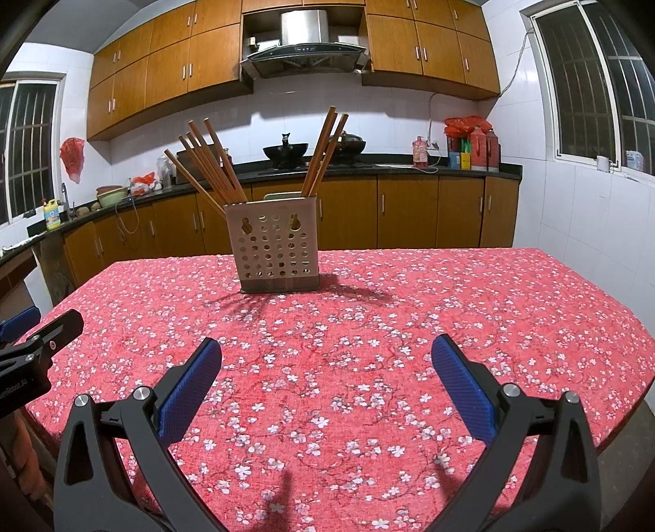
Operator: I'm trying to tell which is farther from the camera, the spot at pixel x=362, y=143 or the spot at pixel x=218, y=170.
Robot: spot at pixel x=362, y=143
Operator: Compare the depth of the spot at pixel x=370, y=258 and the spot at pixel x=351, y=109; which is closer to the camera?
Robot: spot at pixel x=370, y=258
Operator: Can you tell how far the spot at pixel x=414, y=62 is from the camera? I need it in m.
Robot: 1.30
